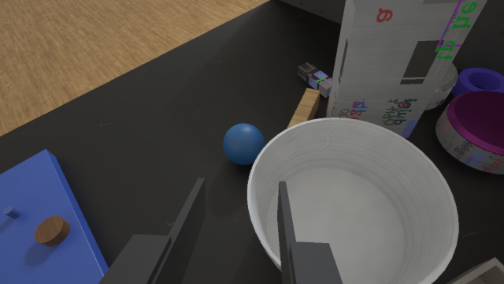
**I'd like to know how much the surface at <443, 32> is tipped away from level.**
90 degrees

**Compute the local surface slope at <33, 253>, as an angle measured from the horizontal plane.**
0 degrees

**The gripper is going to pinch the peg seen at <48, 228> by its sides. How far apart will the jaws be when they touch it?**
2.4 centimeters

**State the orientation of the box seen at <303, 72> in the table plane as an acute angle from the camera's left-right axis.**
59 degrees

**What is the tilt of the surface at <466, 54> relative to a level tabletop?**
90 degrees

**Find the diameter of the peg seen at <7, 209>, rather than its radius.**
0.8 centimeters

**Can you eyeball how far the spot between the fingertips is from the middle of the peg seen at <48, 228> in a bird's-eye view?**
17.9 centimeters

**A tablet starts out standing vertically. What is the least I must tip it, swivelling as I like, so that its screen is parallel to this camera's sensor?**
51 degrees

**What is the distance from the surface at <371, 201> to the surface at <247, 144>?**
12.5 centimeters

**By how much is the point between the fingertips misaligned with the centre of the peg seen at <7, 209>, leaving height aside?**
23.1 centimeters

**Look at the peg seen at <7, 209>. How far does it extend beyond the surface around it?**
1.1 centimeters

